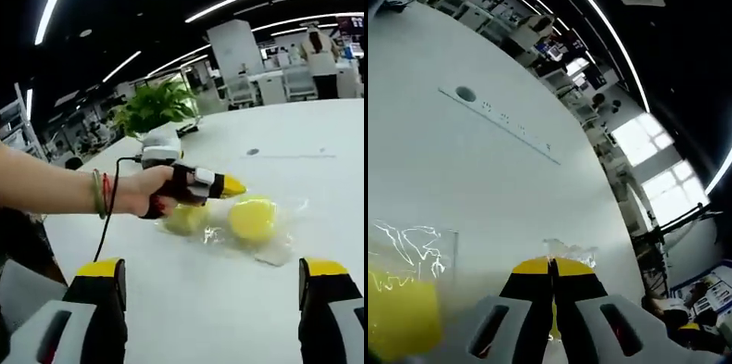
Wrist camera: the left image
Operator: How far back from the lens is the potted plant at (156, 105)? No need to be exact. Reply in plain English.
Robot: The distance between the lens and the potted plant at (156, 105) is 76 cm.
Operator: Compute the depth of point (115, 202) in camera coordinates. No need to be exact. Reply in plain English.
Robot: The depth of point (115, 202) is 28 cm.
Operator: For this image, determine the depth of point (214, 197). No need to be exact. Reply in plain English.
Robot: Point (214, 197) appears at a camera distance of 33 cm.
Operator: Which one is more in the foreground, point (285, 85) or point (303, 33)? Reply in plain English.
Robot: Looking at point (285, 85) and point (303, 33), what sits nearer the lens is point (285, 85).
